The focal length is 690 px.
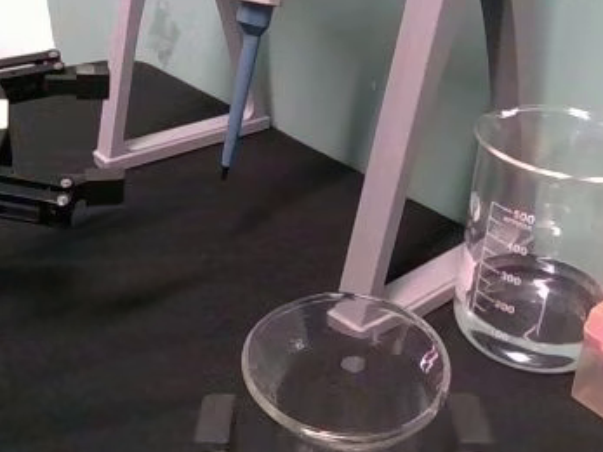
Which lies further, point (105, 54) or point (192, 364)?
point (105, 54)

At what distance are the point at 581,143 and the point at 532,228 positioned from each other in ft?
0.253

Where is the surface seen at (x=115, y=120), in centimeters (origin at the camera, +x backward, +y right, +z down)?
(-52.8, -14.4, -8.2)

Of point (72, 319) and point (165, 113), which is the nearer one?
point (72, 319)

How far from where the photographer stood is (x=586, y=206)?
0.310 metres

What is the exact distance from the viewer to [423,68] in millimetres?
314

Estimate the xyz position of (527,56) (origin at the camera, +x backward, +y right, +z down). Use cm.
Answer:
(-36.9, 12.4, -9.3)

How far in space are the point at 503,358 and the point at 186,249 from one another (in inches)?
8.29

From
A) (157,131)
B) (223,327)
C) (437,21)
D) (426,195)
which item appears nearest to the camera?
(437,21)

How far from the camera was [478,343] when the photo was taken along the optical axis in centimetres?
37.1

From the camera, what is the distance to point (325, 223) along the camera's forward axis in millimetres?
489

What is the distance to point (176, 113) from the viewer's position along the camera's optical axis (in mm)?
666

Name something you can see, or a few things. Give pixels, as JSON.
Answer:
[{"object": "flask", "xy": [344, 367]}]

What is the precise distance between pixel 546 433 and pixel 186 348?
186 millimetres

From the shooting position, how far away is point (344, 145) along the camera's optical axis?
0.574m

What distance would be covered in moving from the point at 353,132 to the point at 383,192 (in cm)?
22.7

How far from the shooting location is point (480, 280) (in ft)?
1.169

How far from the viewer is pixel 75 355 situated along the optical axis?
0.362m
